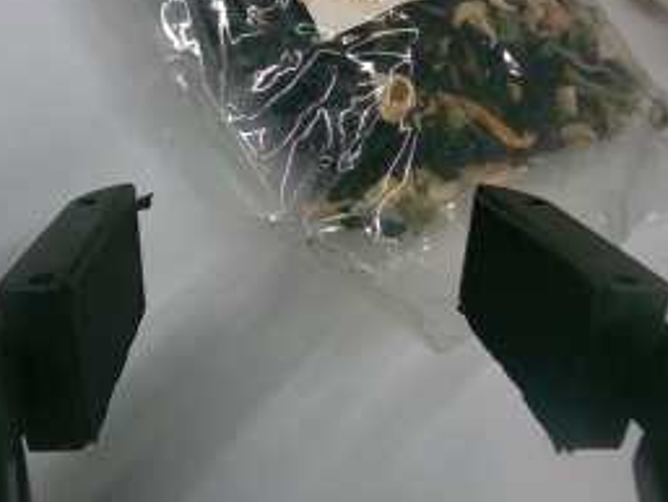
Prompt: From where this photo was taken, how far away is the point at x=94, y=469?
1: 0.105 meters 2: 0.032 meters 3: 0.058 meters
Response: 1

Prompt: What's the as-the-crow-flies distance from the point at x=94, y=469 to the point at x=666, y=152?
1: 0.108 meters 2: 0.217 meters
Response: 2

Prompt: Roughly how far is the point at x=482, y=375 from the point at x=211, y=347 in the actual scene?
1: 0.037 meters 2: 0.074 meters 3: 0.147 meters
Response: 2

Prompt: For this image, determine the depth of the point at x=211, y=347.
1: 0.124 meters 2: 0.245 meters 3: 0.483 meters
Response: 1

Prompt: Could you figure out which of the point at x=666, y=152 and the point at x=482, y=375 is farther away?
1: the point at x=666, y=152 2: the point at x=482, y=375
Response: 1

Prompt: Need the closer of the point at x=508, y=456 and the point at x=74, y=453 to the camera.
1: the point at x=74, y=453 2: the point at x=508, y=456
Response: 1

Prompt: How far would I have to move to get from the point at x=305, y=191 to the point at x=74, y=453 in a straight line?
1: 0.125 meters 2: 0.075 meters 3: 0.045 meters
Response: 2

